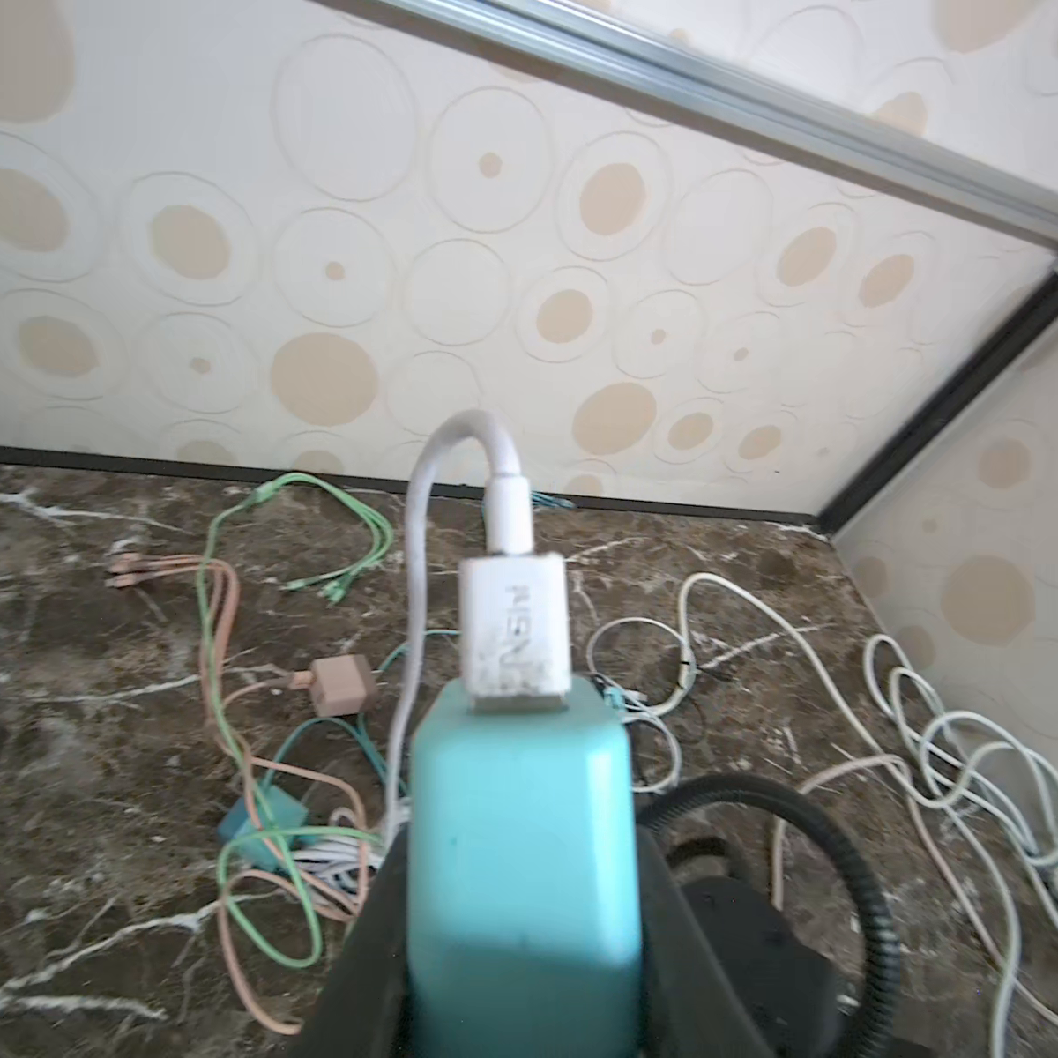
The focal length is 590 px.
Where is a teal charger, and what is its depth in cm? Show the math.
Pixel: (517, 931)
Opposite edges: (410, 867), (637, 867)
Span in pixels = 637 − 410 = 227 px
True span ≈ 2.5 cm
Distance = focal length × true span / span in pixels = 590 × 2.5 / 227 = 6.5 cm
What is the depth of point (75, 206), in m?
0.445
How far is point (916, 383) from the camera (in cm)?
76.7
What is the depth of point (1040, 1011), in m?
0.528
